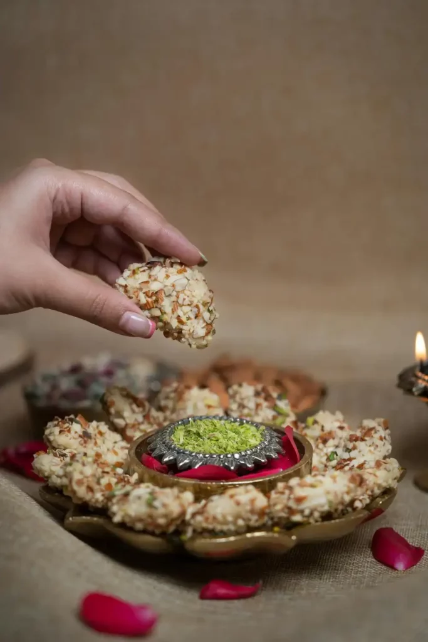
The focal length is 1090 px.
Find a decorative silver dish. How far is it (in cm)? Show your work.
Pixel: (225, 461)
Edge pixels: (148, 448), (282, 448)
Size in the image = 282 − 148 = 134 px
Physical size ≈ 7.0 cm
Depth = focal length × physical size / size in the image = 1090 × 7.0 / 134 = 56.9 cm
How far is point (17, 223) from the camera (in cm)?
62.3
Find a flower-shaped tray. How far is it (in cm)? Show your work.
Pixel: (214, 542)
Edge pixels: (65, 527), (378, 514)
Size in the image = √((378 − 65)² + (527 − 514)²) = 313 px
Physical size ≈ 15.2 cm
Depth = focal length × physical size / size in the image = 1090 × 15.2 / 313 = 52.9 cm
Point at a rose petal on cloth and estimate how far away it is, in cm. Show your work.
Pixel: (116, 615)
Edge pixels: (80, 607), (155, 623)
Size in the image = √((155 − 80)² + (623 − 607)²) = 77 px
Physical size ≈ 3.4 cm
Depth = focal length × physical size / size in the image = 1090 × 3.4 / 77 = 48.1 cm
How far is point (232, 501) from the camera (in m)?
0.520
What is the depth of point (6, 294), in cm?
61.7
